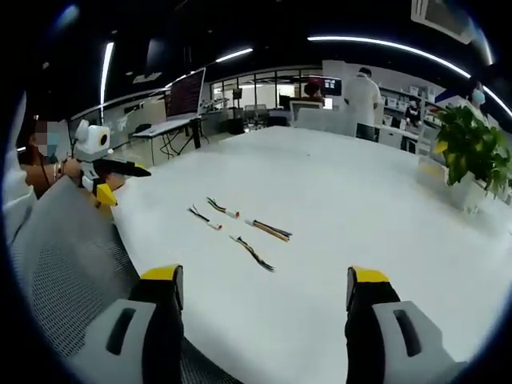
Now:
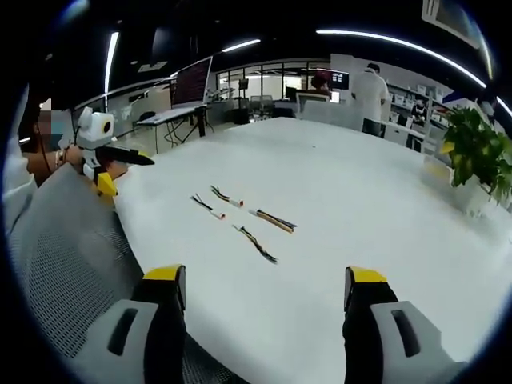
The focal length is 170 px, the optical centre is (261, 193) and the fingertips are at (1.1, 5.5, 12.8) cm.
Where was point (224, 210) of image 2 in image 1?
[221, 221]
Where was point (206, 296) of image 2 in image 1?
[205, 304]
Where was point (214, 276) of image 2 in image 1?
[213, 285]
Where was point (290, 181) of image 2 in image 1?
[284, 189]
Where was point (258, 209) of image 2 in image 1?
[254, 219]
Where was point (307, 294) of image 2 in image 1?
[305, 300]
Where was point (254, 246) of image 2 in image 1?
[251, 255]
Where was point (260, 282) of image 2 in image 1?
[258, 290]
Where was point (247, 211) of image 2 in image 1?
[243, 221]
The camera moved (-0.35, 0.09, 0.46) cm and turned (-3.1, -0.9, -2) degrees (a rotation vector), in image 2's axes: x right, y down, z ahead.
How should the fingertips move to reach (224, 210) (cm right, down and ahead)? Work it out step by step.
Same point in image 1: (221, 221)
Lens distortion: small
Corrected for the turn = (221, 221) rotated by (3.1, 0.9, 2) degrees = (223, 210)
Parallax in x = 223 - 224 = -1 px, too small to triangulate
Depth ≈ 28.6 cm
Right of the camera ≈ -6.4 cm
Down from the camera ≈ 2.8 cm
Offset = (right, down, depth) - fingertips = (-6.4, 2.8, 28.6) - (1.1, 5.5, 12.8) = (-7.5, -2.7, 15.8) cm
Would the fingertips close on that exact spot? no
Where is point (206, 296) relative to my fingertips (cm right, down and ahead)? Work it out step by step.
Same point in image 1: (205, 304)
Lens distortion: too large to triangulate
Depth ≈ 15.7 cm
Right of the camera ≈ -6.2 cm
Down from the camera ≈ 11.5 cm
Offset = (right, down, depth) - fingertips = (-6.2, 11.5, 15.7) - (1.1, 5.5, 12.8) = (-7.3, 6.0, 2.9) cm
Would the fingertips close on that exact spot? no
